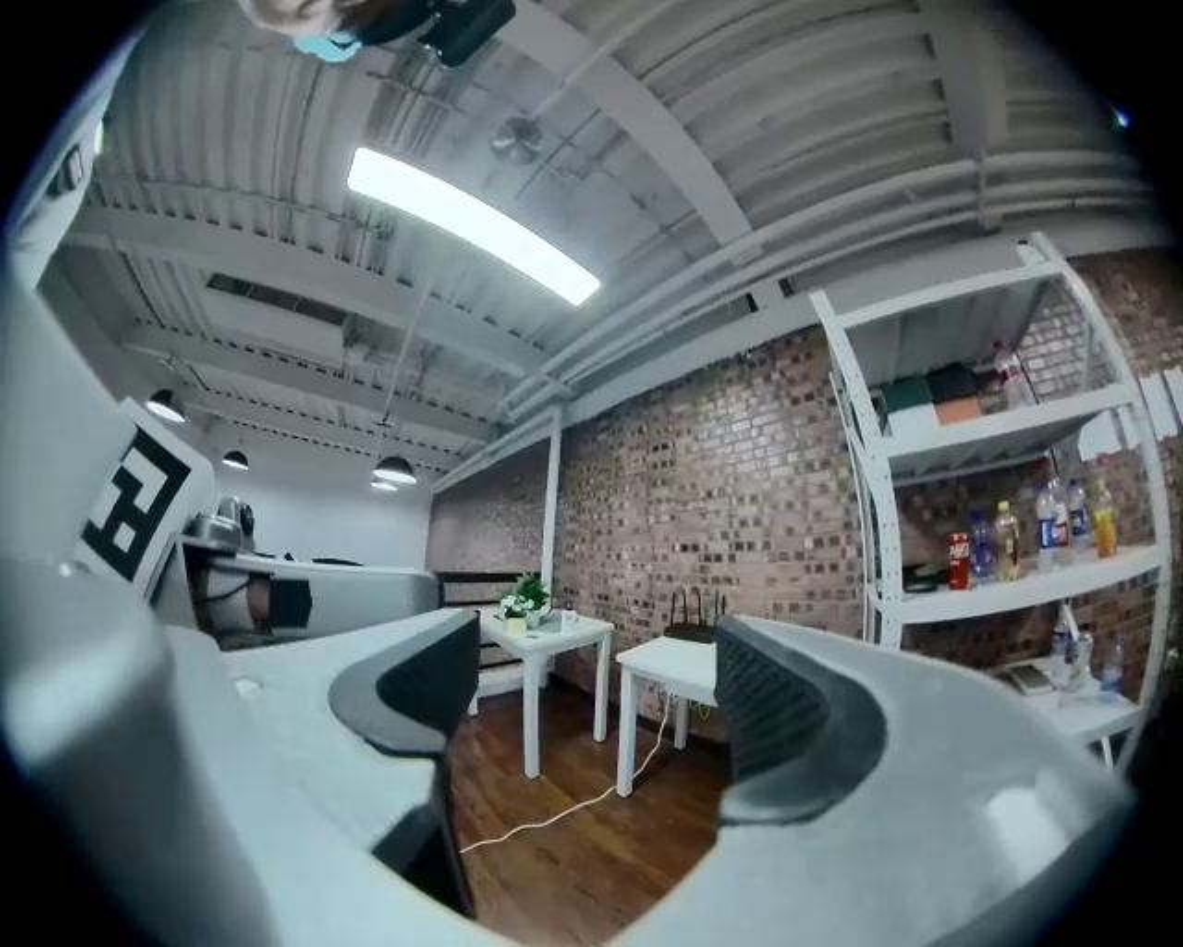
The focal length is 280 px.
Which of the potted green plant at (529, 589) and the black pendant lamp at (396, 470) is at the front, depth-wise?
The potted green plant is nearer.
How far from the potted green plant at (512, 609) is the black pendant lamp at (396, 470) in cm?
Around 233.0 cm.
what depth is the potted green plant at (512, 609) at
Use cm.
The camera is 128.1 cm from the potted green plant at (512, 609).
